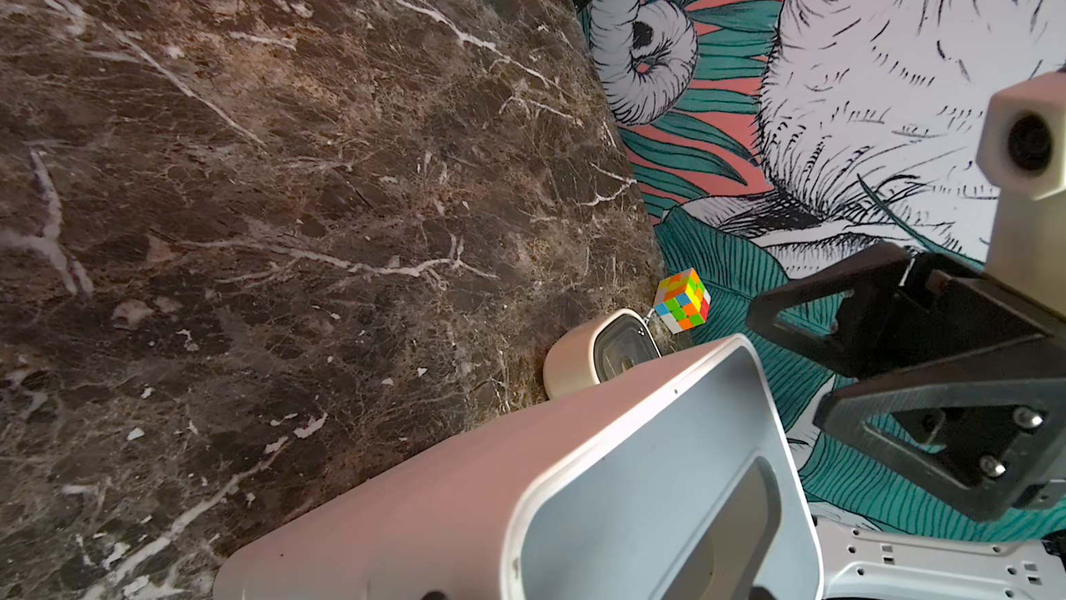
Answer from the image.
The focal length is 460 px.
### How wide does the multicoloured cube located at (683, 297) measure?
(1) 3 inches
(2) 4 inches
(1)

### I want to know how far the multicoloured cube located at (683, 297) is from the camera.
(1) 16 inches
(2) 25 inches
(2)

